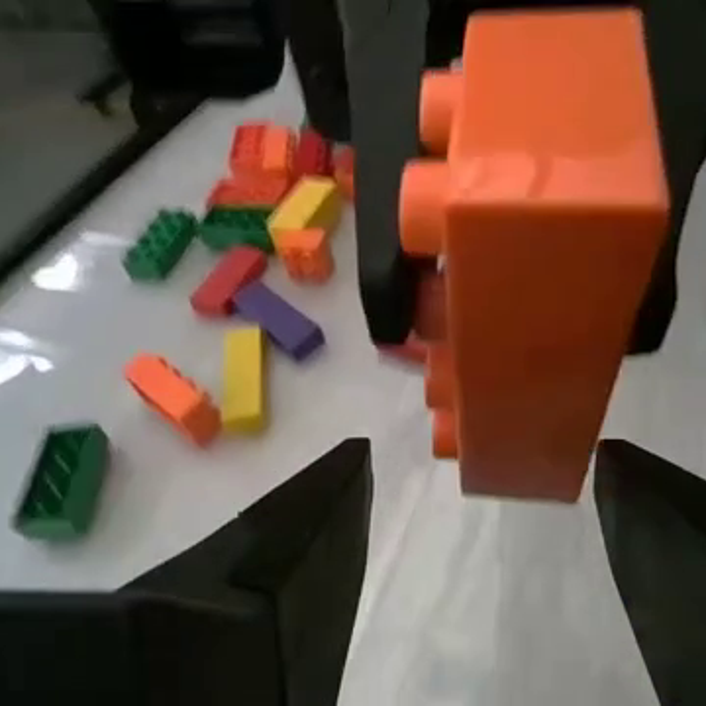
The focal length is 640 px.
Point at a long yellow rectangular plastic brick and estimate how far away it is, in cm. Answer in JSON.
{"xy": [246, 340], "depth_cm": 41.7}
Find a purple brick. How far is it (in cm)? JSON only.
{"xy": [263, 306], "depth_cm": 43.8}
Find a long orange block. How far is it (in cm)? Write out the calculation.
Location: (542, 206)
Edge pixels: (444, 255), (655, 255)
Apparent span = 655 − 444 = 211 px
Actual span ≈ 2.0 cm
Depth = focal length × actual span ÷ apparent span = 640 × 2.0 ÷ 211 = 6.1 cm
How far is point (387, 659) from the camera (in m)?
0.293
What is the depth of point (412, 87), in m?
0.081
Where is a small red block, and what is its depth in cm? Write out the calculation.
Location: (240, 267)
Edge pixels: (202, 314), (256, 249)
Apparent span = √((256 − 202)² + (314 − 249)²) = 85 px
Actual span ≈ 6.4 cm
Depth = focal length × actual span ÷ apparent span = 640 × 6.4 ÷ 85 = 48.2 cm
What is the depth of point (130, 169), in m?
0.612
